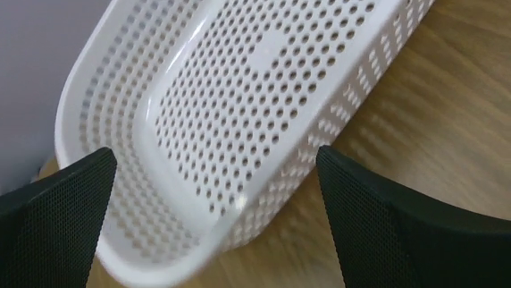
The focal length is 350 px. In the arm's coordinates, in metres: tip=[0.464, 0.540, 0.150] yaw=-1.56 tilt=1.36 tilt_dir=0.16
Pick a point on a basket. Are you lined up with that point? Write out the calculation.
Basket: at (265, 6)
Spot straight below the gripper: (260, 172)
Offset right in the image ≈ -0.024 m
Offset up in the image ≈ 0.166 m
Image right, in the arm's axes = (cos(yaw), sin(yaw)) = (cos(-1.56), sin(-1.56)) = (0.011, -1.000)
Image up, in the arm's axes = (-sin(yaw), cos(yaw)) = (1.000, 0.011)
Move = offset right · image right + offset up · image up = -0.024 · (0.011, -1.000) + 0.166 · (1.000, 0.011) = (0.166, 0.026) m
New position = tip + move = (0.464, 0.540) + (0.166, 0.026) = (0.630, 0.566) m
Distance to move = √(0.166² + 0.026²) = 0.168 m
Lined up (within 0.02 m)? 0.168 ≥ 0.02, so no
